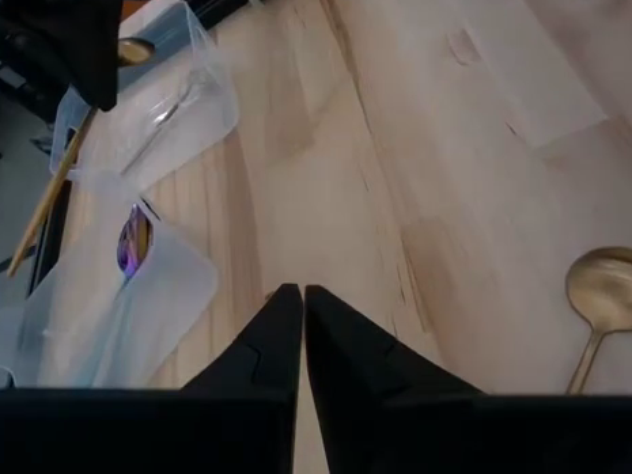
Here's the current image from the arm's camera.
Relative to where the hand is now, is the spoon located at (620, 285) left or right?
right

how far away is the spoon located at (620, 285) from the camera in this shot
about 0.205 m

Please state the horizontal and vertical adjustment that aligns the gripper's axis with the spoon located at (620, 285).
right: 0.155 m and down: 0.038 m

